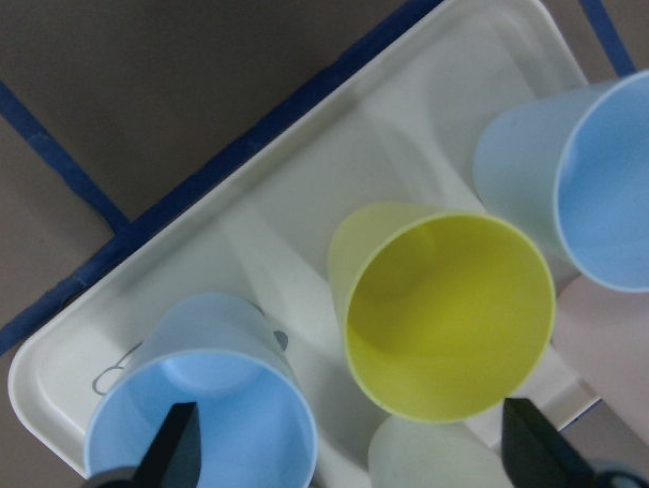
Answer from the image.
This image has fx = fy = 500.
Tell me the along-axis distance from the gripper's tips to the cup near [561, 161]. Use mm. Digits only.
8
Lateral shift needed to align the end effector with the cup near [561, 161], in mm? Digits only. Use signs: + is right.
68
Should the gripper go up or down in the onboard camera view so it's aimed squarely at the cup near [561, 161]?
up
